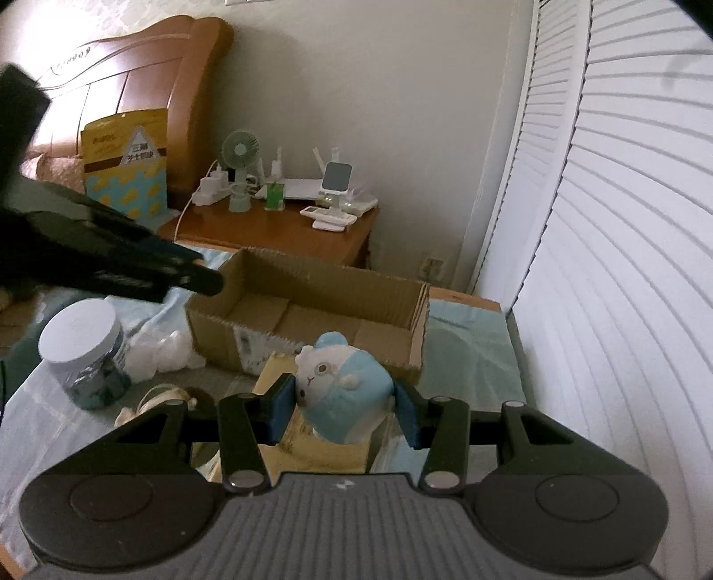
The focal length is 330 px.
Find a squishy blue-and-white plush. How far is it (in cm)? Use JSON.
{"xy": [343, 388], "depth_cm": 12.9}
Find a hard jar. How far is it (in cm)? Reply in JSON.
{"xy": [83, 353], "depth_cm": 22.7}
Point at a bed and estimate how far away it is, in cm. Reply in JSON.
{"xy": [194, 97], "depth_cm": 70.6}
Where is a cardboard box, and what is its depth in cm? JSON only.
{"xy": [312, 308], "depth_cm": 41.1}
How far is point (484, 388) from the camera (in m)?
0.329
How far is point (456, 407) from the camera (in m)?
0.093
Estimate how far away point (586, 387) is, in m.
0.238
